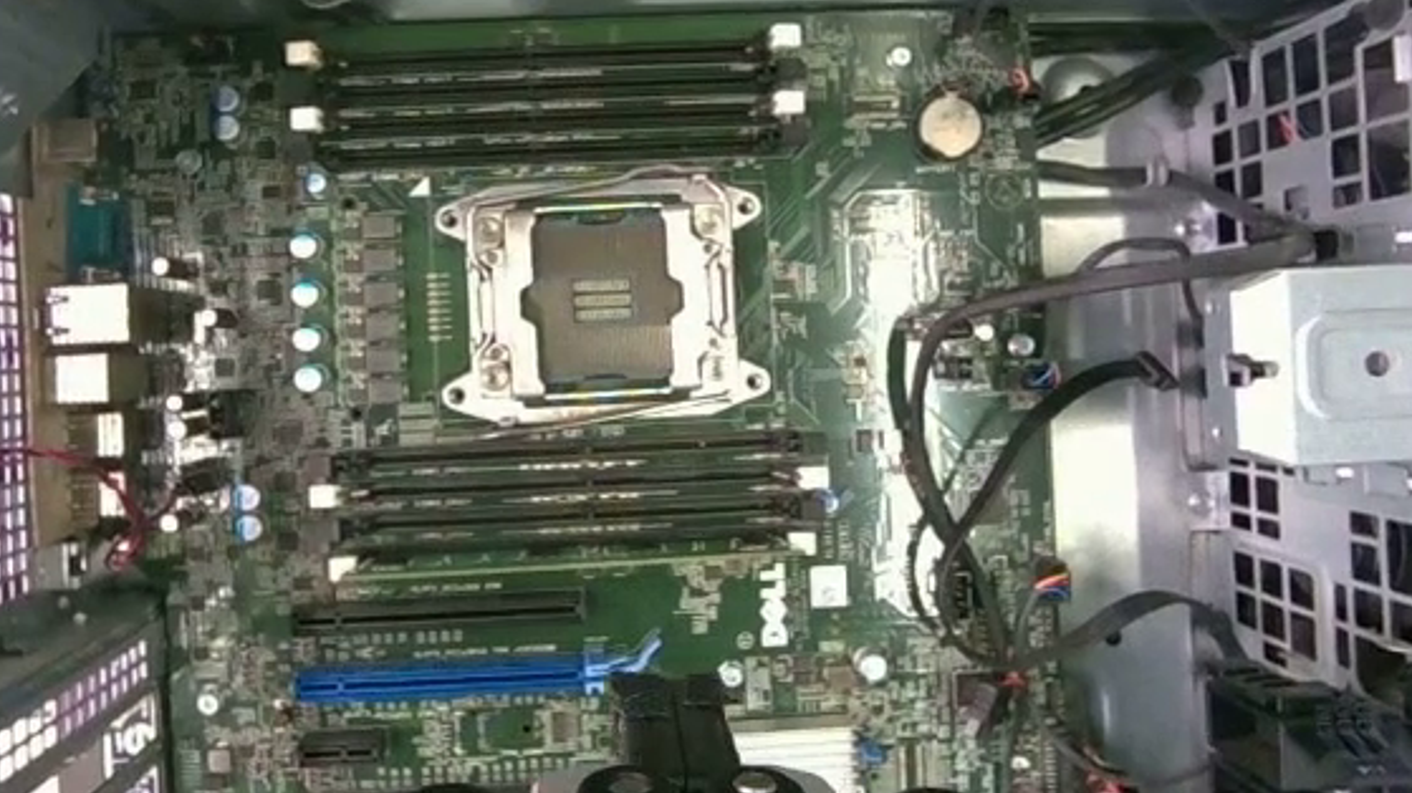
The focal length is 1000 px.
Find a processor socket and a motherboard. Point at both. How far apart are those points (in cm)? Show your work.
Processor socket: at (599, 279), depth ~ 31.8 cm
Motherboard: at (503, 316), depth ~ 31.4 cm
Difference in the image plane ~ 3.2 cm
Depth difference = 31.8 - 31.4 = 0.4 cm
Distance = sqrt(difference in the image plane**2 + depth difference**2) = sqrt(3.2**2 + 0.4**2) = 3.2 cm
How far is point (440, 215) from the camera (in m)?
0.319
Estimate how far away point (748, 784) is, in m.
0.109
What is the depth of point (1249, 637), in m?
0.324
